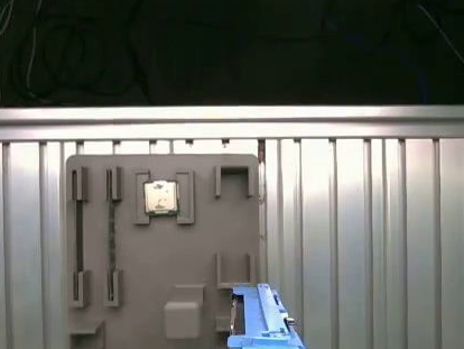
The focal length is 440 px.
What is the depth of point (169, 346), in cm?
48.3
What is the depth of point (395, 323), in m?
0.504
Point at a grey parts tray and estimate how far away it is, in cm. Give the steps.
Location: (163, 227)
Edges: (67, 256), (257, 256)
Size in the image = 257 − 67 = 190 px
True size ≈ 20.0 cm
Depth = focal length × true size ÷ size in the image = 440 × 20.0 ÷ 190 = 46.3 cm
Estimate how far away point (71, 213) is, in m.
0.466
